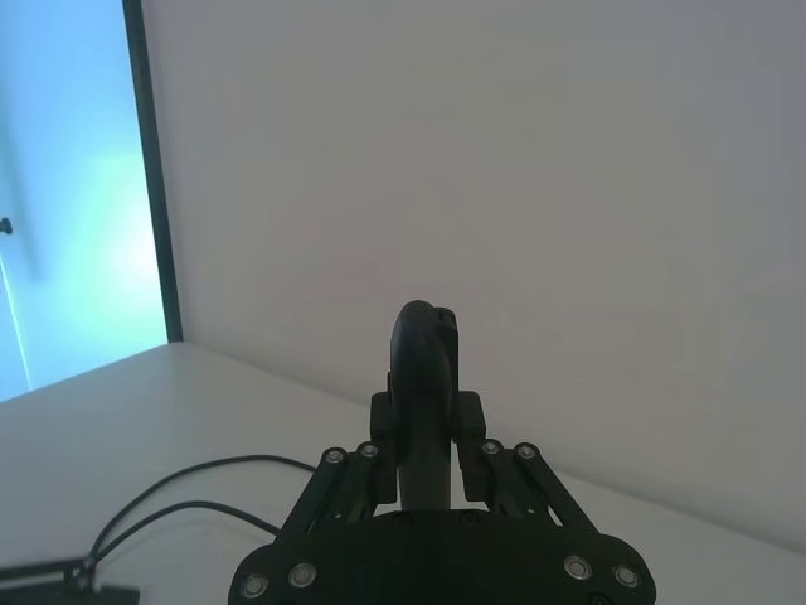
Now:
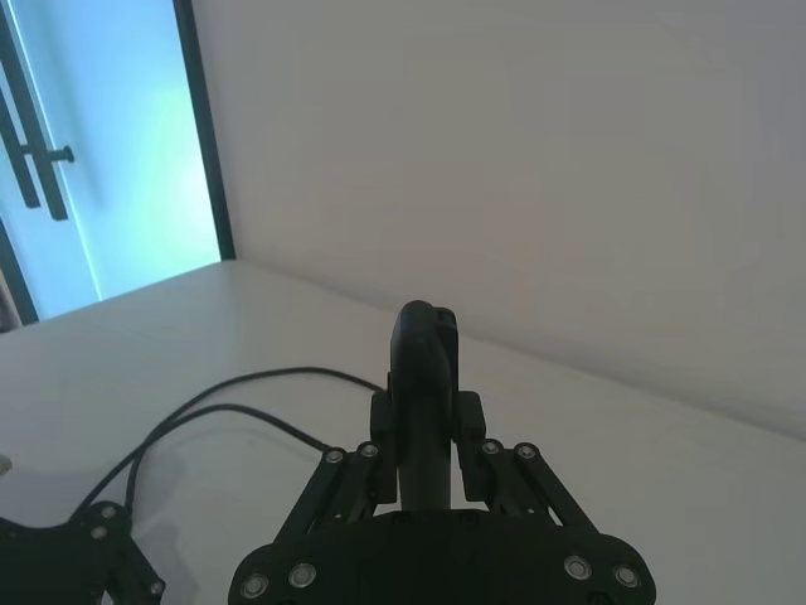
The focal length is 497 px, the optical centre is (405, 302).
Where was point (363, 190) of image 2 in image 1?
[313, 282]
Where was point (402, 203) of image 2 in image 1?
[350, 296]
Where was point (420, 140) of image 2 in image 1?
[367, 242]
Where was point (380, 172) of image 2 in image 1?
[330, 267]
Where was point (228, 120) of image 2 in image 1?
[183, 210]
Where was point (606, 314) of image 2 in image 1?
[533, 400]
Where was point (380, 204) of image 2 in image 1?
[330, 296]
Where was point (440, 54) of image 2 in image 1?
[385, 173]
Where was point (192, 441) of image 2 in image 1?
[144, 537]
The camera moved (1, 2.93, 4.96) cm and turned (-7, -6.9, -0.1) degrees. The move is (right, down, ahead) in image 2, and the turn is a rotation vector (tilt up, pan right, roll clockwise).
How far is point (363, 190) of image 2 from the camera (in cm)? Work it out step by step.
In image 1: (313, 282)
Lens distortion: small
Corrected for the turn = (313, 282) rotated by (7, 6.9, 0.1) degrees = (373, 221)
Parallax in y = 221 − 190 = 31 px
Pixels from centre = 221 − 302 = -81 px
Depth = (focal length × move down − pixels from centre × move ahead) / parallax = (497 × 2.93 − (-81) × 4.96) / 31 = (1456.21 − (-401.76)) / 31 = 1857.97 / 31 = 59.9 cm
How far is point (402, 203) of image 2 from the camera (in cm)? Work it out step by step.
In image 1: (350, 296)
Lens distortion: small
Corrected for the turn = (350, 296) rotated by (7, 6.9, 0.1) degrees = (410, 235)
Parallax in y = 235 − 203 = 32 px
Pixels from centre = 235 − 302 = -67 px
Depth = (focal length × move down − pixels from centre × move ahead) / parallax = (497 × 2.93 − (-67) × 4.96) / 32 = (1456.21 − (-332.32)) / 32 = 1788.53 / 32 = 55.9 cm
